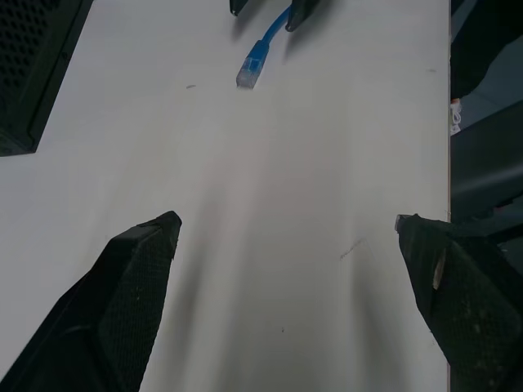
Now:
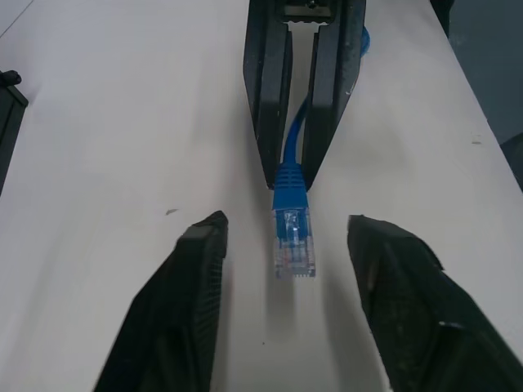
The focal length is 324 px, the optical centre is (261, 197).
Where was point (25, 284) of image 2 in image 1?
[83, 119]
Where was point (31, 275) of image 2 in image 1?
[87, 114]
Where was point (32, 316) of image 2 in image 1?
[86, 138]
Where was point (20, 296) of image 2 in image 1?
[79, 126]
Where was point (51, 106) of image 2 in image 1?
[115, 0]
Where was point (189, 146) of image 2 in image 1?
[217, 44]
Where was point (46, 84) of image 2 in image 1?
out of view
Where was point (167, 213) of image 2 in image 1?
[190, 87]
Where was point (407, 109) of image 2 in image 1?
[397, 40]
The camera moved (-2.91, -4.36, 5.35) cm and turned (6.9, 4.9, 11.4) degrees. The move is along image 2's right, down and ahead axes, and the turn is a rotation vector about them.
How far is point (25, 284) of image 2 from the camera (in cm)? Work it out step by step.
In image 1: (83, 119)
Lens distortion: small
Corrected for the turn = (83, 119) rotated by (-6.9, -4.9, -11.4) degrees = (40, 197)
Shift in y = 197 - 284 = -87 px
Pixels from centre = 197 - 197 = 0 px
Depth = (focal length × move down - pixels from centre × move ahead) / shift = (324 × (-4.36) - 0 × 5.35) / (-87) = (-1412.64 - 0) / (-87) = -1412.64 / (-87) = 16.2 cm
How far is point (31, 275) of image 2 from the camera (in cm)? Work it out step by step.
In image 1: (87, 114)
Lens distortion: small
Corrected for the turn = (87, 114) rotated by (-6.9, -4.9, -11.4) degrees = (43, 191)
Shift in y = 191 - 275 = -84 px
Pixels from centre = 191 - 197 = -6 px
Depth = (focal length × move down - pixels from centre × move ahead) / shift = (324 × (-4.36) - (-6) × 5.35) / (-84) = (-1412.64 - (-32.1)) / (-84) = -1380.54 / (-84) = 16.4 cm
